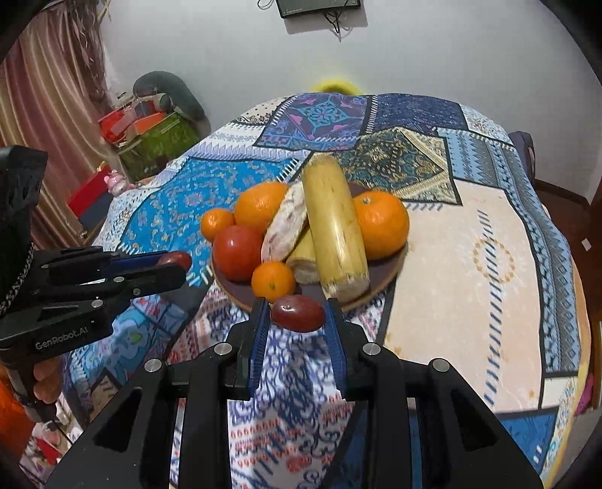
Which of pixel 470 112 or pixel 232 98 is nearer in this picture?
pixel 470 112

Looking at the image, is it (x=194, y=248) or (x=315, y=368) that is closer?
(x=315, y=368)

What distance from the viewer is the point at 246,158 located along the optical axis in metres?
0.406

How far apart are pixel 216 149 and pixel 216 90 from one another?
1.140 meters

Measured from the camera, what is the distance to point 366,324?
0.170m

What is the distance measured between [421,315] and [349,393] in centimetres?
13.0

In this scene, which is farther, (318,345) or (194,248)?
(194,248)

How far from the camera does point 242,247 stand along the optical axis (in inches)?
7.52

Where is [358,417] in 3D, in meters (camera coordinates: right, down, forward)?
(0.045, 0.117, 0.127)

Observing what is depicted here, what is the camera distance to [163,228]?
12.13 inches

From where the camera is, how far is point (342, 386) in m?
0.068

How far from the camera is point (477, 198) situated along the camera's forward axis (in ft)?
0.745

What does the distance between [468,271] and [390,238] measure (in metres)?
0.090

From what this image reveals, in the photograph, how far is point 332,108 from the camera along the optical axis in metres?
0.452

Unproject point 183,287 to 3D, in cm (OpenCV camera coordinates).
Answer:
(-12.1, 4.1, 23.1)

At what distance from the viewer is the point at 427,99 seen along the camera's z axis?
37.0 cm

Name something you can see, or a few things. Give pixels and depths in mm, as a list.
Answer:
- oval date [297, 313]: 112 mm
- plate [391, 271]: 174 mm
- cloth [470, 263]: 175 mm

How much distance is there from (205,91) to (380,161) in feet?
4.780
